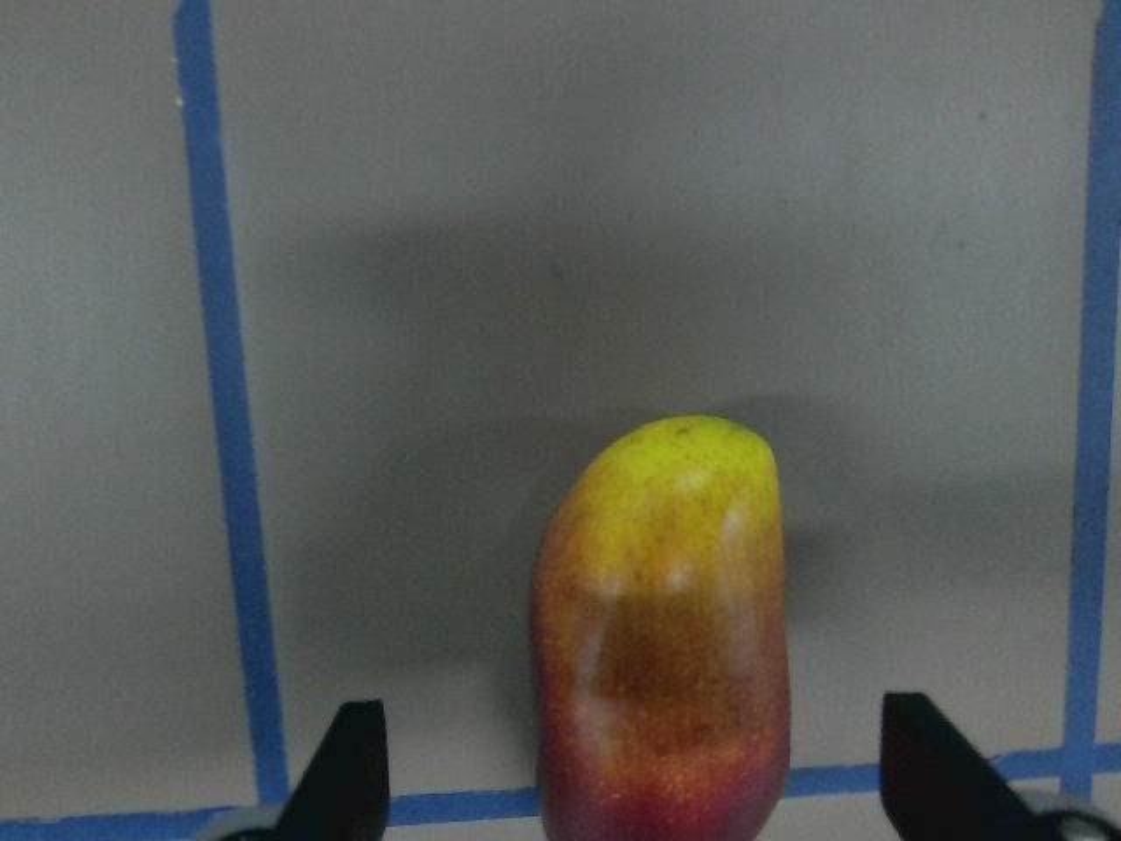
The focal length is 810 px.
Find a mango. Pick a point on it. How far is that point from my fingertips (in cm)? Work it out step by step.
Where the fingertips would meet: at (628, 715), depth ≈ 16.0 cm
Mango: at (659, 626), depth ≈ 17.6 cm
Forward = object depth − fingertip depth = 17.6 − 16.0 = 1.6 cm
Right of the fingertips ≈ 0.8 cm
Down from the fingertips ≈ -1.3 cm
Straight-line distance = √(forward² + right² + down²) = √(1.6² + 0.8² + (-1.3)²) = 2.2 cm
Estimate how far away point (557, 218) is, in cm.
21.3
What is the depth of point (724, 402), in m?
0.222
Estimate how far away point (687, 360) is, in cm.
22.0
